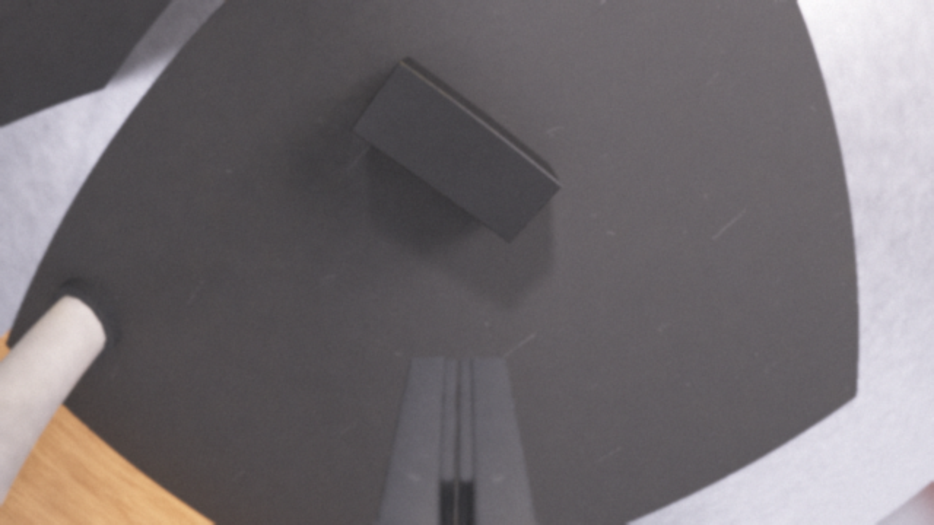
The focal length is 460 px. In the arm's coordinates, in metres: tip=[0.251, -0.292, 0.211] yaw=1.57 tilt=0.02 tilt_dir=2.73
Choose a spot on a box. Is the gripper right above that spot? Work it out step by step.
Box: at (457, 149)
Spot straight below the gripper: (459, 146)
Gap right in the picture ~ -0.001 m
Gap up in the picture ~ -0.002 m
Picture right, in the arm's axes = (cos(yaw), sin(yaw)) = (cos(1.57), sin(1.57)) = (0.001, 1.000)
Picture up, in the arm's axes = (-sin(yaw), cos(yaw)) = (-1.000, 0.001)
Move = gap right * picture right + gap up * picture up = -0.001 * (0.001, 1.000) + (-0.002) * (-1.000, 0.001) = (0.002, -0.001) m
Goal = tip + move = (0.251, -0.292) + (0.002, -0.001) = (0.253, -0.293) m
Distance to move = sqrt(0.002**2 + (-0.001)**2) = 0.002 m
Lined up (within 0.02 m)? 0.002 < 0.02, so yes
